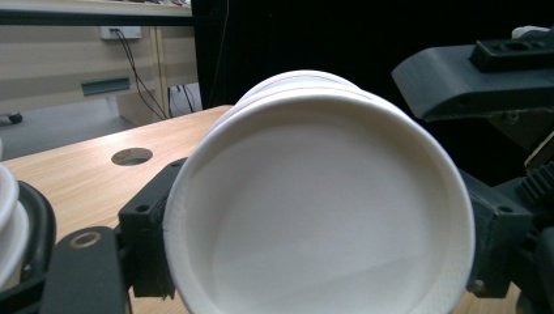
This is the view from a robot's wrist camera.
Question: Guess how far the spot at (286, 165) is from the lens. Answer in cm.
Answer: 7.0

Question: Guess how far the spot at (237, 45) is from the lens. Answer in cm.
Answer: 124.6

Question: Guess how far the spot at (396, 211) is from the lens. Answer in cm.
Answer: 7.0

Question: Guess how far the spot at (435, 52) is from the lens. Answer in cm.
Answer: 7.7

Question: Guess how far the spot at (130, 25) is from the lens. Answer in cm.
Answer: 105.0

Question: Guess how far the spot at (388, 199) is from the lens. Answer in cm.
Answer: 7.0

